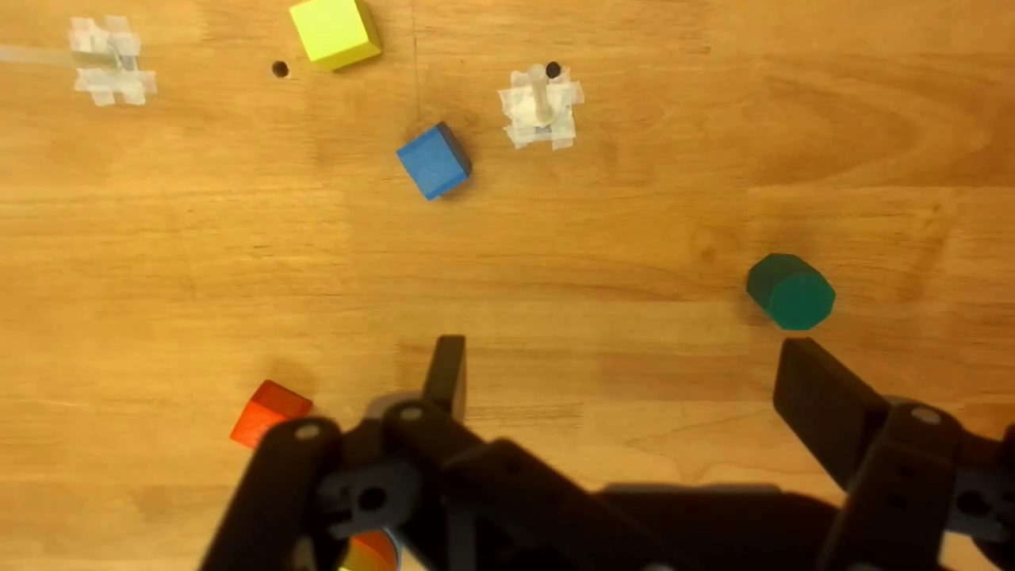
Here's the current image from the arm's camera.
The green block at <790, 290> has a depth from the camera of 0.342 m.
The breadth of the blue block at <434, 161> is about 0.034 m.
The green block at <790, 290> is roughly 0.050 m across.
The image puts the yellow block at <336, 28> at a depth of 0.308 m.
